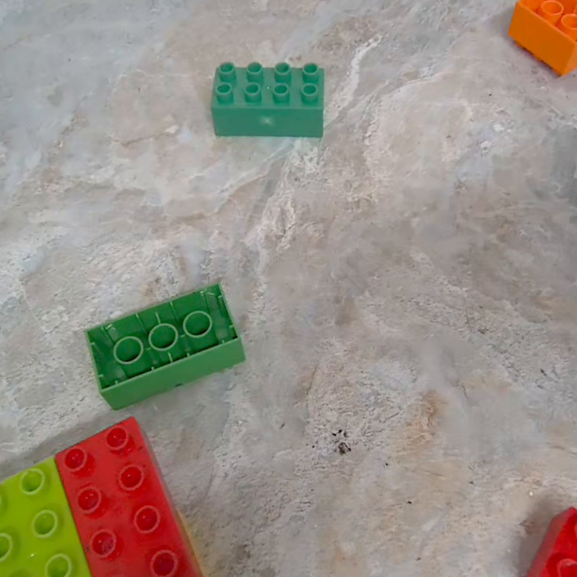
(1) How big is the dark green brick @ column 264, row 100 along its longest side? No need to be exact.
Solution: ~6 cm
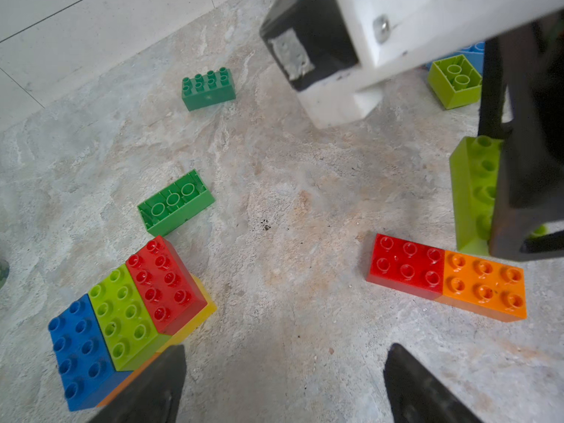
(2) How big is the green brick @ column 207, row 91 along its longest side? No need to be exact.
Solution: ~6 cm
